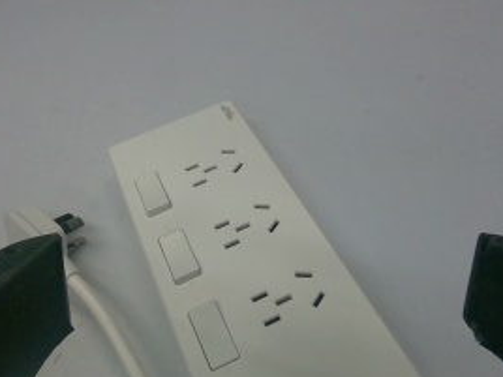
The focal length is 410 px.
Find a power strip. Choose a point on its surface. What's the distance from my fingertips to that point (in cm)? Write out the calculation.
Where the fingertips would meet: at (258, 244), depth ~ 11.2 cm
Power strip: at (304, 376), depth ~ 16.7 cm
Forward = object depth - fingertip depth = 16.7 - 11.2 = 5.5 cm
Right of the fingertips ~ 2.3 cm
Down from the fingertips ~ 5.7 cm
Total distance = sqrt(forward**2 + right**2 + down**2) = sqrt(5.5**2 + 2.3**2 + 5.7**2) = 8.2 cm
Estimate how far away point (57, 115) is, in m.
0.314
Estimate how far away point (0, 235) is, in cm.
25.5
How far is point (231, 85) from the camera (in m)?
0.308
